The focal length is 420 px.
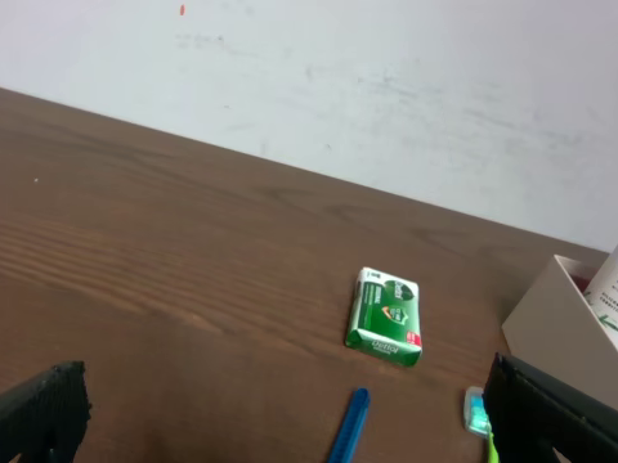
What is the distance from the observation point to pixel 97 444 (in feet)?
0.737

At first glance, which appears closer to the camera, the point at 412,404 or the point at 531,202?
the point at 412,404

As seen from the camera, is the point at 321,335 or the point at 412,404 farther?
the point at 321,335

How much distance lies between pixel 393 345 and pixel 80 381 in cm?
27.3

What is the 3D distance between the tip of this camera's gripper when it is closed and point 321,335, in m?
0.260

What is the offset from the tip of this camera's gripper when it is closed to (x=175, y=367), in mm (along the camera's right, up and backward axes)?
(-84, -60, -187)

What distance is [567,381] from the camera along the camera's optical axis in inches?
12.35

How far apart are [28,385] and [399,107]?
559 millimetres

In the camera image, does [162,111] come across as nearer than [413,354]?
No

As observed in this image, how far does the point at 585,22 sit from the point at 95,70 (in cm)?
62.3

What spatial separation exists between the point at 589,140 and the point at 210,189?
1.650 ft

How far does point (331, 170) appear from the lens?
62.2cm

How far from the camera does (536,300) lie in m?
0.383

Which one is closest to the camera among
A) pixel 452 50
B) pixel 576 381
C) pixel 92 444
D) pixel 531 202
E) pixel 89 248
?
pixel 92 444

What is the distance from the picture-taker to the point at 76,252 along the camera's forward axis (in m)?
0.345

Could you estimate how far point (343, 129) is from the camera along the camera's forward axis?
0.589 metres

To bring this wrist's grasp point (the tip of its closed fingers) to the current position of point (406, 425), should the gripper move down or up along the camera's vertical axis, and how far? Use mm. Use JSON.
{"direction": "down", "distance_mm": 103}

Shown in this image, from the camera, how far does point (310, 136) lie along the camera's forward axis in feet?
1.961

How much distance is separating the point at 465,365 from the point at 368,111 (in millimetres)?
351

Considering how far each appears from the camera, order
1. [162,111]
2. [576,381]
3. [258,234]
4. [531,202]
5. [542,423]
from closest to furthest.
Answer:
1. [542,423]
2. [576,381]
3. [258,234]
4. [162,111]
5. [531,202]

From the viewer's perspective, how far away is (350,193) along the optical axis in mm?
599

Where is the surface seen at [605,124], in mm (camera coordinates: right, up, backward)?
(385, 140, -569)

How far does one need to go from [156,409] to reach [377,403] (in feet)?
0.509

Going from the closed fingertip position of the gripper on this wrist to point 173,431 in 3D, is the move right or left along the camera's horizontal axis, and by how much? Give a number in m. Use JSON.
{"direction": "left", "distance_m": 0.074}

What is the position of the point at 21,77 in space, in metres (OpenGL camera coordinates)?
(-0.418, 0.224, -0.573)

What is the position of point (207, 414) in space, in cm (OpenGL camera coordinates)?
(-6.4, -11.6, -26.0)

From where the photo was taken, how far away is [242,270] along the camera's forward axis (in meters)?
0.389
